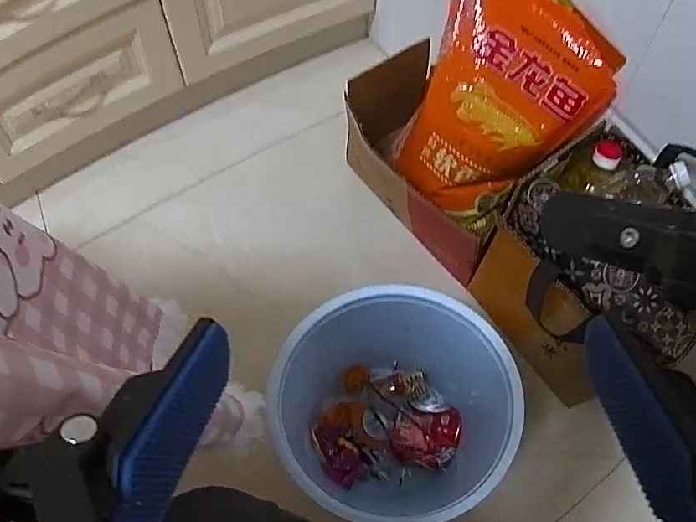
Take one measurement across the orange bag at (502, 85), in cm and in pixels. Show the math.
True size ≈ 23.6 cm
Edge pixels: (433, 67), (602, 112)
Size in the image = √((602 − 433)² + (112 − 67)²) = 175 px
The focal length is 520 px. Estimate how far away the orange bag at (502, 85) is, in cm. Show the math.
Depth = focal length × true size / size in the image = 520 × 23.6 / 175 = 70.1 cm
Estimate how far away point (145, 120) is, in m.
0.878
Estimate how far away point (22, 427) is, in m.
0.115
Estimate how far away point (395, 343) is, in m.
0.622
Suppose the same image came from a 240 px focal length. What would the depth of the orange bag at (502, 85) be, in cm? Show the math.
Depth = focal length × true size / size in the image = 240 × 23.6 / 175 = 32.4 cm
